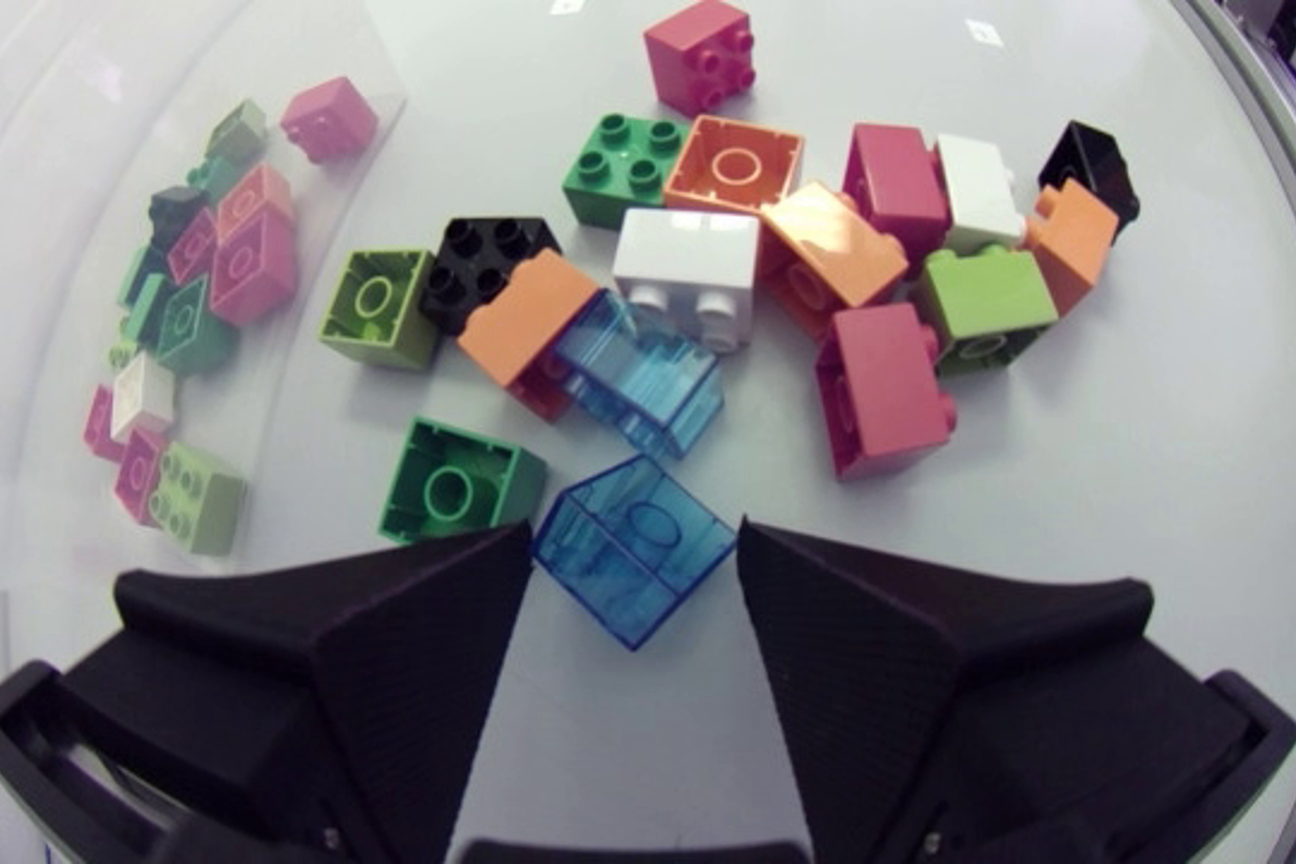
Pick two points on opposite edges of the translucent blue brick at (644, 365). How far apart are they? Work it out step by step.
Actual size ≈ 2.4 cm
Edge pixels: (605, 421), (669, 332)
Size in pixels = √((669 − 605)² + (421 − 332)²) = 110 px
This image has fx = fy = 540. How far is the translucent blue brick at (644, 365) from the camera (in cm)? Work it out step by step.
Distance from the camera = focal length × actual size / size in pixels = 540 × 2.4 / 110 = 11.8 cm
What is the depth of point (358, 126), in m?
0.183
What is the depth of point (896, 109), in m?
0.160
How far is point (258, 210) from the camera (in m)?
0.143
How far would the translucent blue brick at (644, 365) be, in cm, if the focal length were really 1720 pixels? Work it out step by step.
Distance from the camera = focal length × actual size / size in pixels = 1720 × 2.4 / 110 = 37.5 cm
